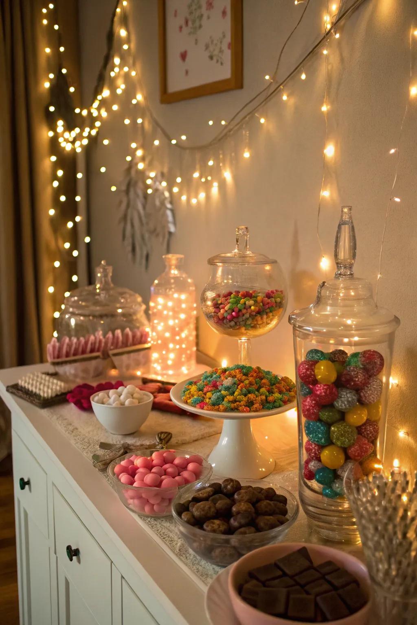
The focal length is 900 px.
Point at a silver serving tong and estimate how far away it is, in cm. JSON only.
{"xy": [126, 449], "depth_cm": 138.1}
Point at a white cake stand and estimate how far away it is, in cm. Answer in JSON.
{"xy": [235, 440], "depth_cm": 132.5}
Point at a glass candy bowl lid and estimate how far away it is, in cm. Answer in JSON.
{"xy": [344, 296], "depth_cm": 118.6}
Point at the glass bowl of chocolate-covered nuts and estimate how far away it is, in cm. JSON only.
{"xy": [232, 517], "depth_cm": 108.4}
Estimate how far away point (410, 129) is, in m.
1.236
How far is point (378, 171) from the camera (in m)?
1.296
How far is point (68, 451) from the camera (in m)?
1.409
